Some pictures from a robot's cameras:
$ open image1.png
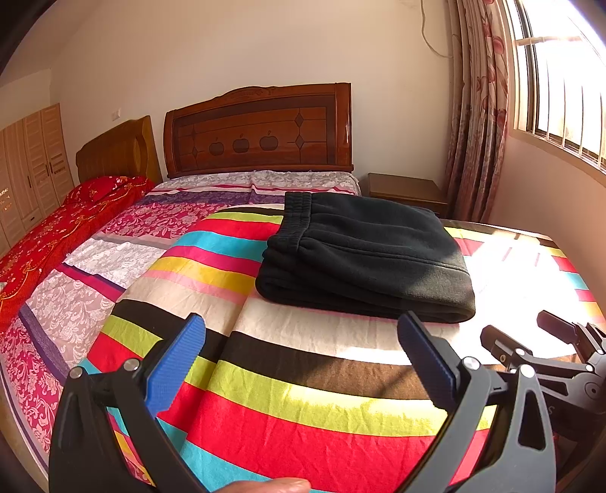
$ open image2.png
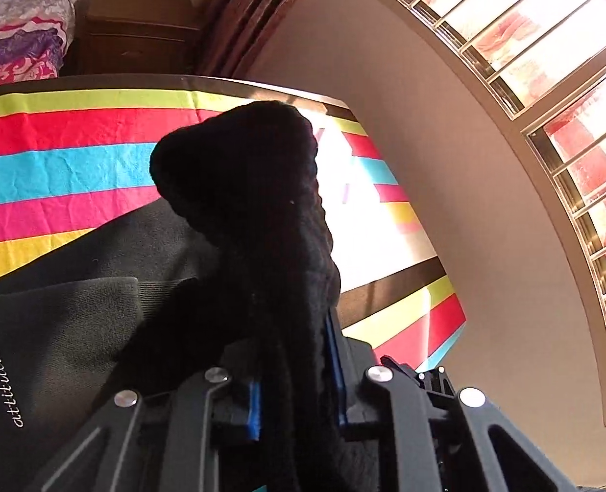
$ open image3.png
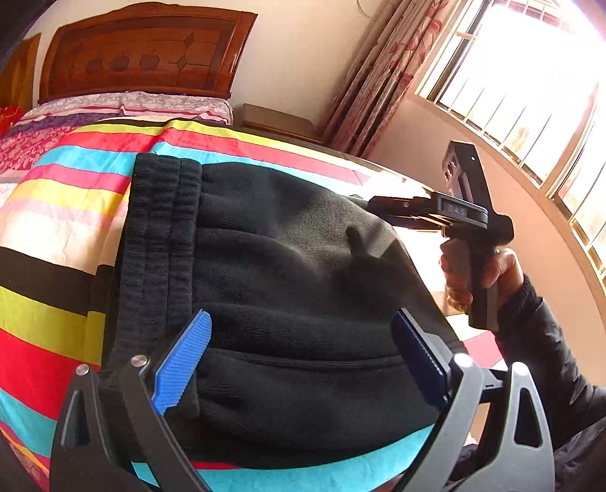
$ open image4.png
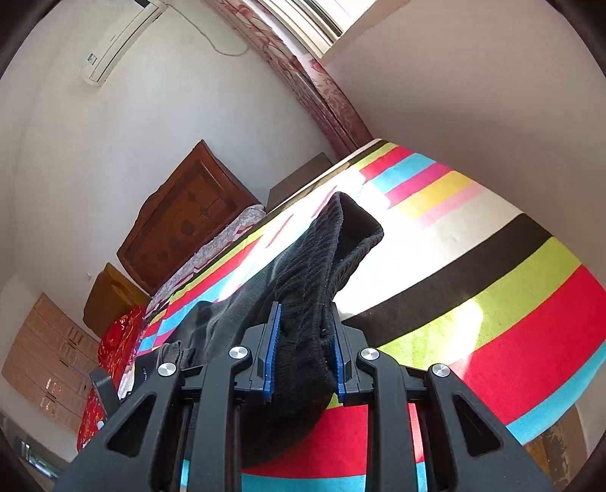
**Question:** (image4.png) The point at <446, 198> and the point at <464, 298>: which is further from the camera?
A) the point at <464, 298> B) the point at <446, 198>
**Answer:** B) the point at <446, 198>

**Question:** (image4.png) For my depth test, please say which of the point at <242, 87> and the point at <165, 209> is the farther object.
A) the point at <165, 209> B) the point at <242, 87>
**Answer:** A) the point at <165, 209>

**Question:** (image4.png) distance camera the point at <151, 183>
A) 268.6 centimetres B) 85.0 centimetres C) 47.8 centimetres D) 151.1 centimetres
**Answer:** D) 151.1 centimetres

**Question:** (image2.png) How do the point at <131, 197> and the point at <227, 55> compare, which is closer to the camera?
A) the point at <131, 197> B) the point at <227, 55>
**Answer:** A) the point at <131, 197>

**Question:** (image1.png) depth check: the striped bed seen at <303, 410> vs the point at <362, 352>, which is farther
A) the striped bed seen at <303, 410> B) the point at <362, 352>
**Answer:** B) the point at <362, 352>

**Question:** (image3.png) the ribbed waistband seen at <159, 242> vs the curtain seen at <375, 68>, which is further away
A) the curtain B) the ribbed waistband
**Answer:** A) the curtain

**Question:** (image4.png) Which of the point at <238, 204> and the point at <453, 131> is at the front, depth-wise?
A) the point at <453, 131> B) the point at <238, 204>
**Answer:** A) the point at <453, 131>

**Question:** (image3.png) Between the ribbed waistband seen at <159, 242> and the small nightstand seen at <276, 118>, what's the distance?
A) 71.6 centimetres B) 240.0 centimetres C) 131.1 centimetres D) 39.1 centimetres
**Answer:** C) 131.1 centimetres

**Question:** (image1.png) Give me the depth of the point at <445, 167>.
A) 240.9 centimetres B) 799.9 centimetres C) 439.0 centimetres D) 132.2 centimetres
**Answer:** D) 132.2 centimetres

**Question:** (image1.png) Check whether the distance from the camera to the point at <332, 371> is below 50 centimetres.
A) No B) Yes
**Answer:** B) Yes

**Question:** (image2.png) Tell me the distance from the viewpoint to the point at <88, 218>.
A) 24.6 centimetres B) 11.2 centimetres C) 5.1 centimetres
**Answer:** A) 24.6 centimetres

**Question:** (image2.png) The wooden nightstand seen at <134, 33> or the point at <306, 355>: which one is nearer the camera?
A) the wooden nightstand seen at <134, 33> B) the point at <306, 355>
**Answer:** B) the point at <306, 355>

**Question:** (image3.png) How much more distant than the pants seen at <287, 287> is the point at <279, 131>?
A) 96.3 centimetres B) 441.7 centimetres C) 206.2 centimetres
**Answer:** A) 96.3 centimetres

